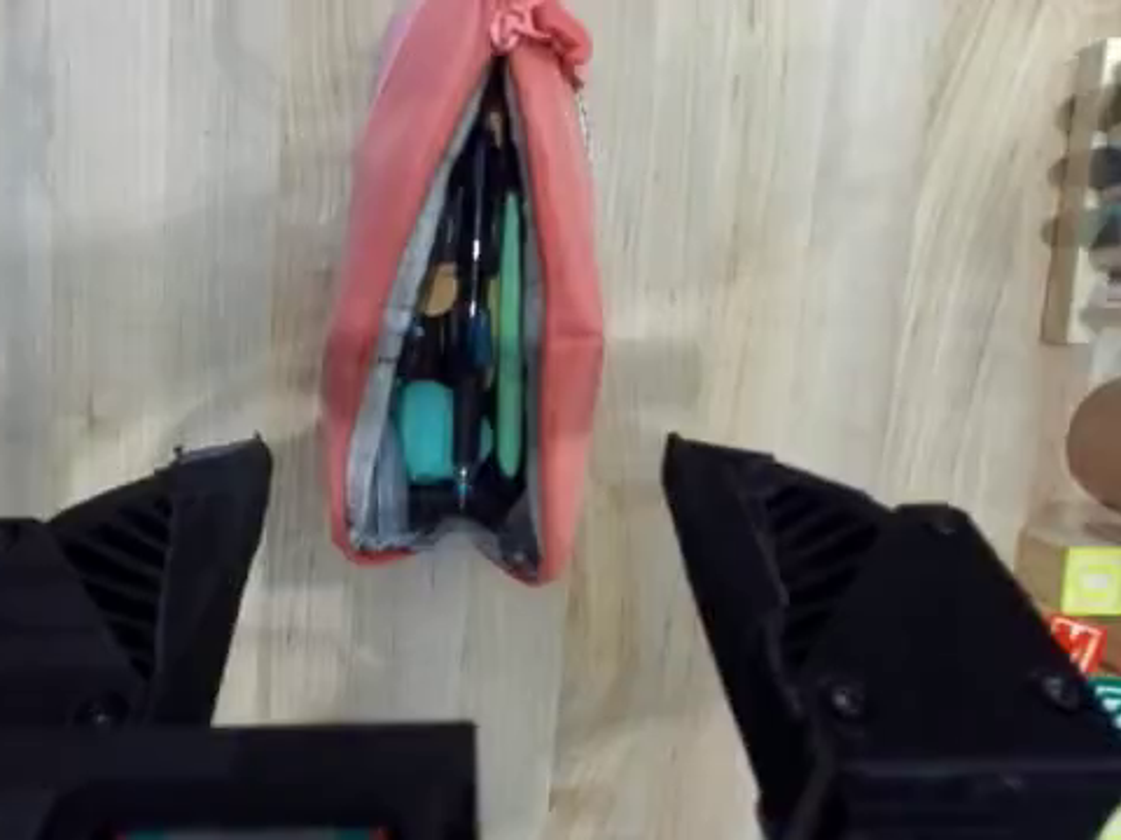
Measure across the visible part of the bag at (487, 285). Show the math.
Actual size ≈ 8.9 cm
Edge pixels: (338, 268), (598, 298)
Apparent size = √((598 − 338)² + (298 − 268)²) = 262 px
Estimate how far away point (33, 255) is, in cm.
35.3
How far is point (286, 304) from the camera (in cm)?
36.1
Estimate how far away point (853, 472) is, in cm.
38.3
